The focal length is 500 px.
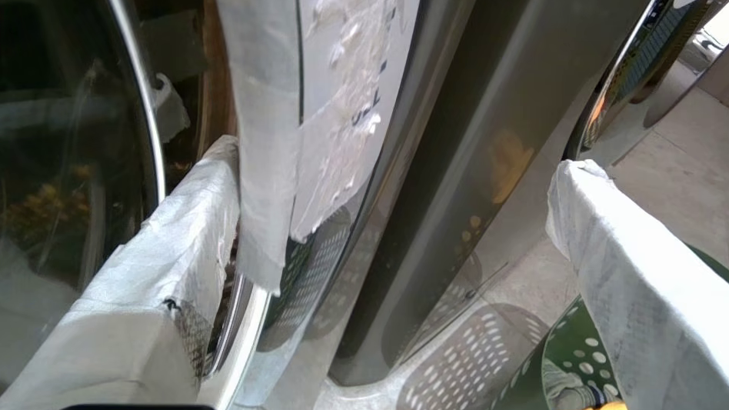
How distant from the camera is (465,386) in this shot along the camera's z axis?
0.674 metres

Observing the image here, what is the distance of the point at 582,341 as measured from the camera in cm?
56.3

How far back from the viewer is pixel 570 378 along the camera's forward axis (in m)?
0.607

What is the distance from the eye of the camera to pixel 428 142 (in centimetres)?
27.3

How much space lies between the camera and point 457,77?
0.231 metres

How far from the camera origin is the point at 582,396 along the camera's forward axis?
60.4cm

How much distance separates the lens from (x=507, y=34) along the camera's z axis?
211mm

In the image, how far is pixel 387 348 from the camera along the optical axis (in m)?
0.551

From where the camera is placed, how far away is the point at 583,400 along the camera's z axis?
0.603m
